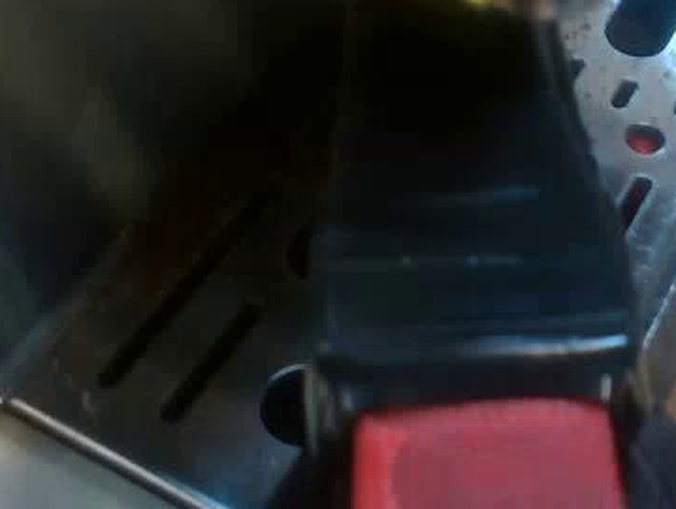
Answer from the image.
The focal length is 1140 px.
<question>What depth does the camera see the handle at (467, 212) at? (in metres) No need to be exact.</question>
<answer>0.10 m</answer>
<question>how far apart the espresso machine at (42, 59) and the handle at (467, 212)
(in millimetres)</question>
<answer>137 mm</answer>
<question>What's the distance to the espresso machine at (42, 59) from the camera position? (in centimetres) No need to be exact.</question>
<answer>22 cm</answer>
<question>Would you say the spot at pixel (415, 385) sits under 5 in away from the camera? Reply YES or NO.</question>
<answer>YES</answer>
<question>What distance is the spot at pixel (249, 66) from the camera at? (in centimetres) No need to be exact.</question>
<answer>29 cm</answer>
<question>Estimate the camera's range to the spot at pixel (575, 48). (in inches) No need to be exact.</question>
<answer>12 in</answer>
